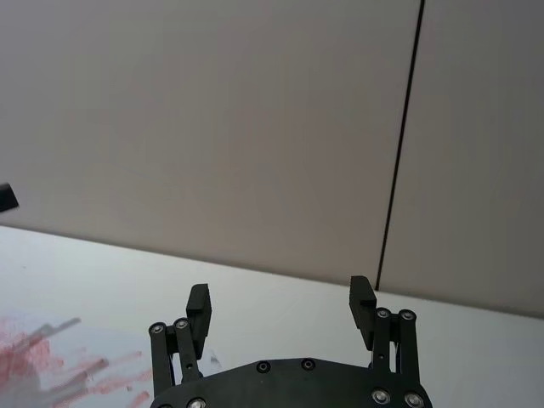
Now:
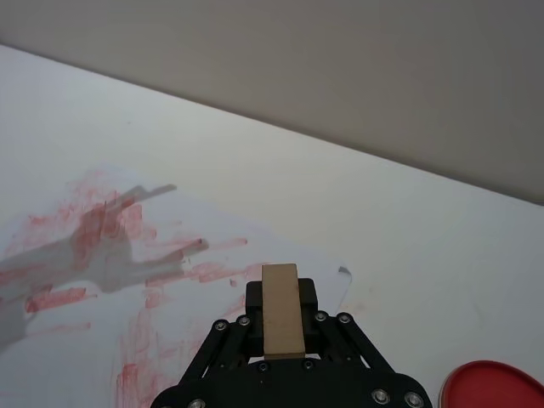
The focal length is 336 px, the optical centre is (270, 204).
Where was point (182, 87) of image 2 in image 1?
[84, 232]
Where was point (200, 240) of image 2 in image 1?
[101, 360]
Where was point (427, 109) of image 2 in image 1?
[264, 234]
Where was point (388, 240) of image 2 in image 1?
[246, 331]
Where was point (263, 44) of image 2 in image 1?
[148, 199]
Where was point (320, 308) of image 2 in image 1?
hidden
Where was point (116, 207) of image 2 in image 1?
[23, 347]
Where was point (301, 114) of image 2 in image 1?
[183, 244]
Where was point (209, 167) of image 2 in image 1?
[109, 297]
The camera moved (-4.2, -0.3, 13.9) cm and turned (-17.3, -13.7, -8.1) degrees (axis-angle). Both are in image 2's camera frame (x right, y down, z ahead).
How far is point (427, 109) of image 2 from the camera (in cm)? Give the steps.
In image 1: (264, 234)
Lens distortion: small
Corrected for the turn = (264, 234) rotated by (17.3, 13.7, 8.1) degrees = (350, 135)
Disparity in x = 350 - 427 = -77 px
Pixels from centre = 350 - 270 = 80 px
Depth = (focal length · move right - pixels from centre · move ahead) / disparity = (336 · (-4.2) - 80 · 13.9) / (-77) = (-1411.2 - 1112) / (-77) = -2523.2 / (-77) = 32.8 cm
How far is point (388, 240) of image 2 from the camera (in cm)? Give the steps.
In image 1: (246, 331)
Lens distortion: small
Corrected for the turn = (246, 331) rotated by (17.3, 13.7, 8.1) degrees = (316, 226)
Disparity in x = 316 - 388 = -72 px
Pixels from centre = 316 - 270 = 46 px
Depth = (focal length · move right - pixels from centre · move ahead) / disparity = (336 · (-4.2) - 46 · 13.9) / (-72) = (-1411.2 - 639.4) / (-72) = -2050.6 / (-72) = 28.5 cm
